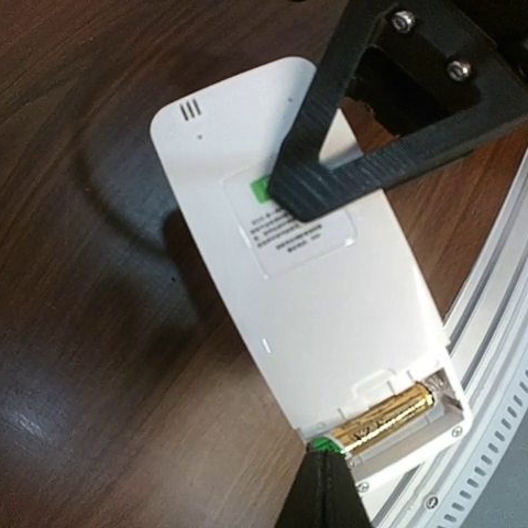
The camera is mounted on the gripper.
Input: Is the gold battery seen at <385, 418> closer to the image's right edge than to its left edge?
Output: Yes.
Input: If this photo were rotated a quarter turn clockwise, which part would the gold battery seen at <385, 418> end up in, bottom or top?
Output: Bottom.
